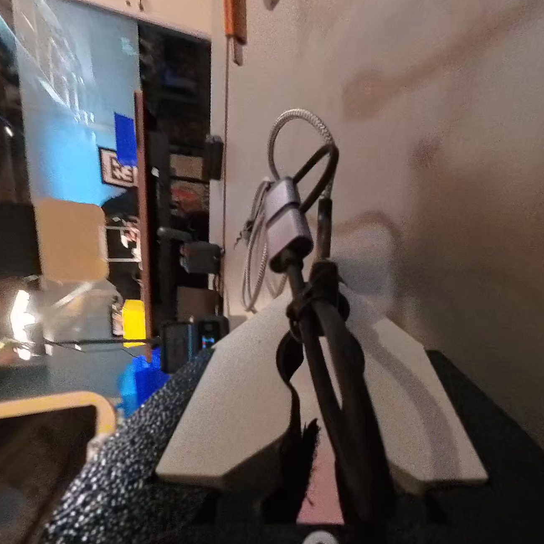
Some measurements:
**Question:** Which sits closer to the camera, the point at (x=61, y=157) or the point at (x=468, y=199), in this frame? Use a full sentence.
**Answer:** Of the point at (x=61, y=157) and the point at (x=468, y=199), the one in front from the camera's view is the point at (x=468, y=199).

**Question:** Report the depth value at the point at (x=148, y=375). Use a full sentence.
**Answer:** The point at (x=148, y=375) sits 181.0cm from the camera.

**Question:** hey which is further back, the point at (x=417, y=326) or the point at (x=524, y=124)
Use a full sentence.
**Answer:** Comparing how far the point at (x=417, y=326) and the point at (x=524, y=124) are from the camera, the farther is the point at (x=417, y=326).

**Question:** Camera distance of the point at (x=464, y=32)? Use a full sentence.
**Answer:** The depth of the point at (x=464, y=32) is 11.2cm.

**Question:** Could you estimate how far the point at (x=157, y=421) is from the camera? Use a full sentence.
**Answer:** In this image, the depth of the point at (x=157, y=421) is roughly 7.4cm.

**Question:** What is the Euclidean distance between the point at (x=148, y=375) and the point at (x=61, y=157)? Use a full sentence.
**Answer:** The 3D distance between the point at (x=148, y=375) and the point at (x=61, y=157) comes to 270.4cm.

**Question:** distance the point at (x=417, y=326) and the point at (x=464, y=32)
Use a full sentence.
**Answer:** A straight line from the point at (x=417, y=326) to the point at (x=464, y=32) would be 9.7cm long.

